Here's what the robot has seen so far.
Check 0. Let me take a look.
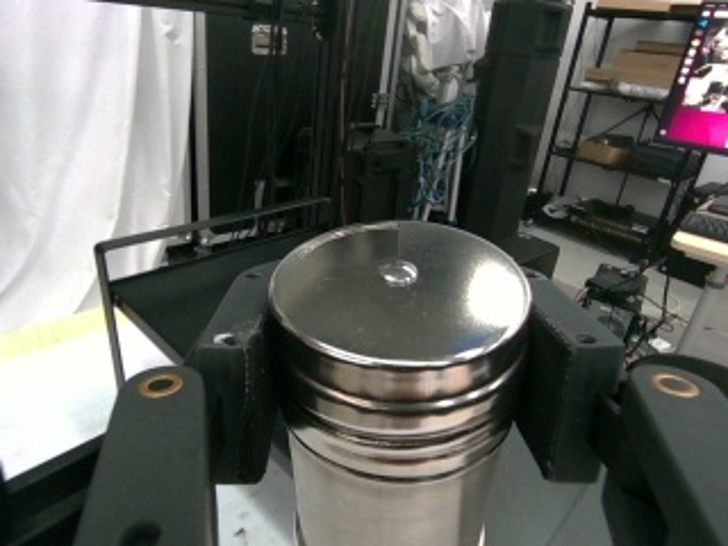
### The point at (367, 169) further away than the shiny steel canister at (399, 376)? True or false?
true

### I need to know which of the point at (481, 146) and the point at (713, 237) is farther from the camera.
the point at (481, 146)

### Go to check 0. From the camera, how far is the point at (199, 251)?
211 centimetres

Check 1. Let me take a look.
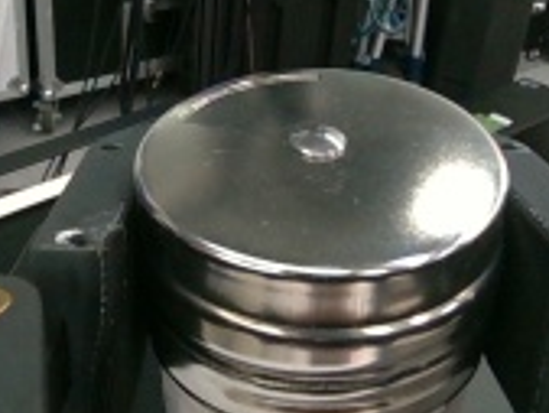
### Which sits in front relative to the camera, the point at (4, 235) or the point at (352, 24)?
the point at (4, 235)

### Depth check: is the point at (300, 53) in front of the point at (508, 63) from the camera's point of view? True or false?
true

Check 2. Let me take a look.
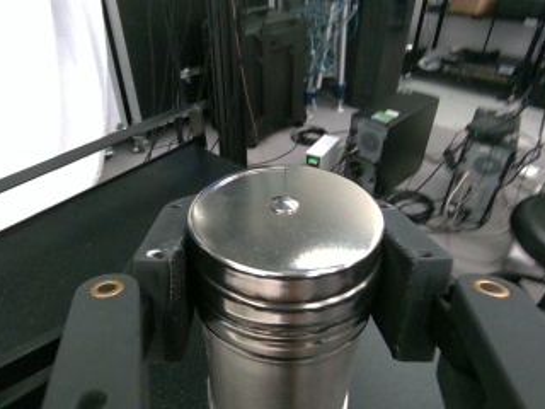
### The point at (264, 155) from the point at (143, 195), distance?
171 centimetres

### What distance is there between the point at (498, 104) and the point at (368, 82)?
85 centimetres

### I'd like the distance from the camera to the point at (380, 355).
16 centimetres

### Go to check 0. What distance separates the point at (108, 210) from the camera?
166 centimetres

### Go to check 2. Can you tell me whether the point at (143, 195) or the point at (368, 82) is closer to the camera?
the point at (143, 195)

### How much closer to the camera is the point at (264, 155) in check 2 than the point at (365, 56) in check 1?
37 centimetres

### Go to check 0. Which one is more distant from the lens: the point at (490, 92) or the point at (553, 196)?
the point at (553, 196)

